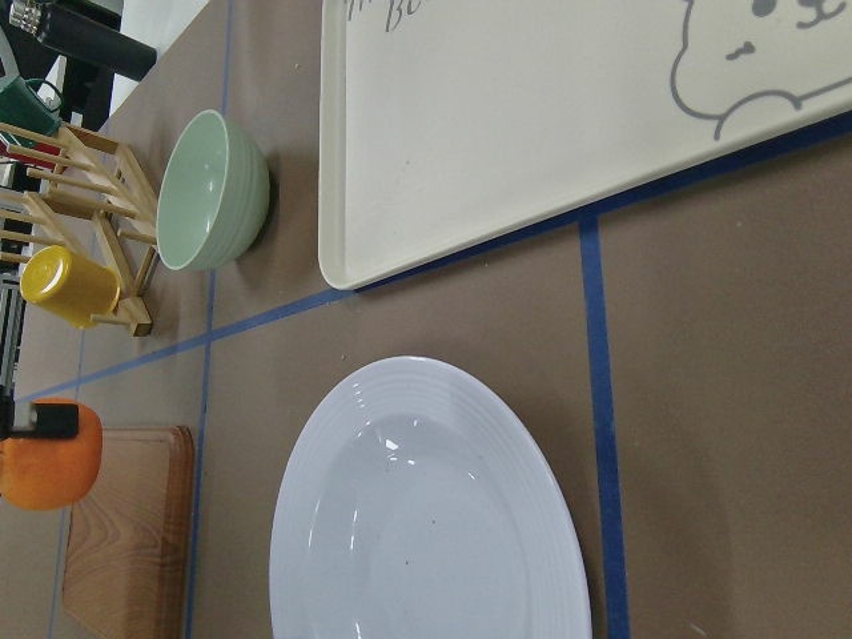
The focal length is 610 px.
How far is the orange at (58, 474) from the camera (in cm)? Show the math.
Real span ≈ 4.7 cm
Opposite edges: (41, 439), (72, 502)
Span in pixels = √((72 - 41)² + (502 - 439)²) = 70 px
Depth = focal length × real span / span in pixels = 610 × 4.7 / 70 = 41.0 cm
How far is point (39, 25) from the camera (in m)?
1.03
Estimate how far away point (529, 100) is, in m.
0.33
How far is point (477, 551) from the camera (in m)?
0.30
